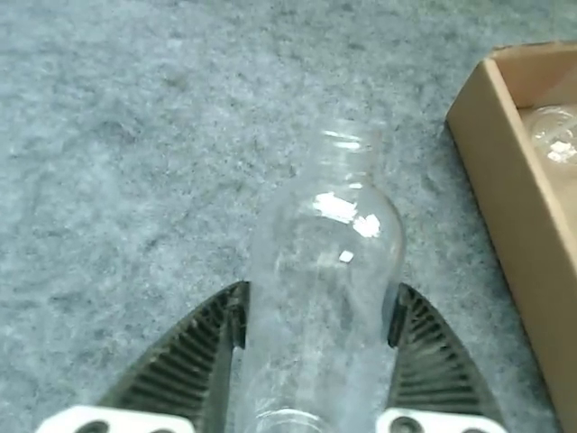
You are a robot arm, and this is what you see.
For the box wall at (506, 198) and the surface at (299, 104), whose distance to the camera is larger? Use a full sentence.
=> Seen from the camera, of the box wall at (506, 198) and the surface at (299, 104) the further one is the surface at (299, 104).
What is the depth value of the surface at (157, 153)? Use a full sentence.
=> Measured from the camera, the surface at (157, 153) is 185 mm away.
what's the real distance the box wall at (506, 198) to the surface at (299, 104)
Use a full sentence.
=> As the crow flies, the box wall at (506, 198) to the surface at (299, 104) is 103 mm.
